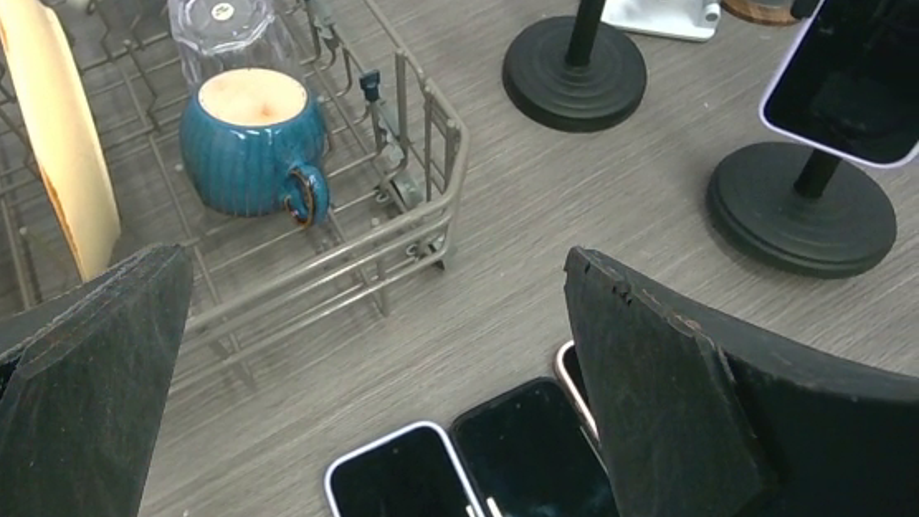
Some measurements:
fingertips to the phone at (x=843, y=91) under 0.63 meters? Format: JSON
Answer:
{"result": true}
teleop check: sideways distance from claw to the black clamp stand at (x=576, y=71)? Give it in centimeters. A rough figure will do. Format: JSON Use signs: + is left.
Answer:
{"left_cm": -15}
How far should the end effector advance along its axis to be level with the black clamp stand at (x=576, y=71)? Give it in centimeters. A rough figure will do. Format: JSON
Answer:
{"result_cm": 30}
